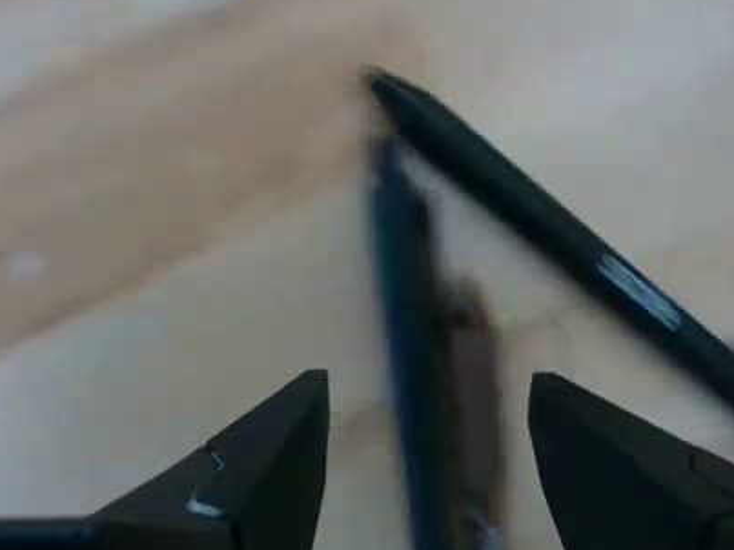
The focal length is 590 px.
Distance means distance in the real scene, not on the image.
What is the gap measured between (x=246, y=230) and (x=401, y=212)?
31 millimetres

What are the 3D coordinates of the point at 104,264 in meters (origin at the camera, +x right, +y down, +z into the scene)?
(-0.052, -0.002, 0.117)

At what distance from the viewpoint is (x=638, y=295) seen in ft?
0.41

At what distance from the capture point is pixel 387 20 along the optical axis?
0.12m

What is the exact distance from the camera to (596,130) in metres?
0.12

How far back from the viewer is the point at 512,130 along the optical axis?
0.12 m

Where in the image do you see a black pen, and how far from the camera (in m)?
[591, 272], 0.123 m

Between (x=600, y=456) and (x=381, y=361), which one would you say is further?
(x=381, y=361)

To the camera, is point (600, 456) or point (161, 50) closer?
point (600, 456)

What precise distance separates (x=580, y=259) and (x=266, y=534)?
86 mm

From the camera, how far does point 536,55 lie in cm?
12.2

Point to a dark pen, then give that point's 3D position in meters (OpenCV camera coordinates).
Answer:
(417,379), at (0.011, 0.022, 0.123)

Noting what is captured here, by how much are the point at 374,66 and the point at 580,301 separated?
0.07 m

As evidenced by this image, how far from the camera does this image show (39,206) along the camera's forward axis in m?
0.12

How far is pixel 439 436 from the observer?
124 millimetres

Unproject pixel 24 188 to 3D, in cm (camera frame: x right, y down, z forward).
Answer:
(-6.6, -1.7, 11.4)

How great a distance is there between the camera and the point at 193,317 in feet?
0.39

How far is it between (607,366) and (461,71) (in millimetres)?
72
